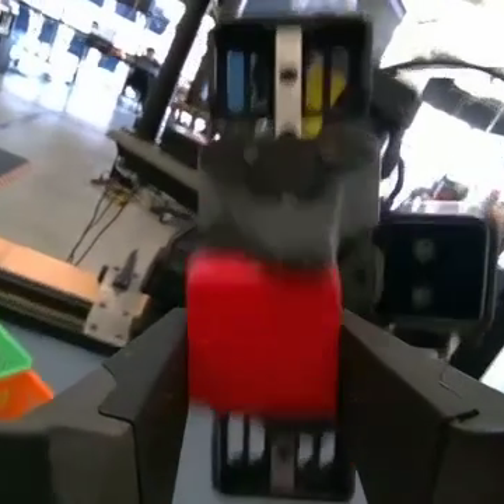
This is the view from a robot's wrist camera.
Can you tell whether the red block at x=263, y=310 is broader than 2 cm? Yes.
At what distance from the camera does the red block at x=263, y=310 appear? Answer in centimeters. Digits only. 9.2
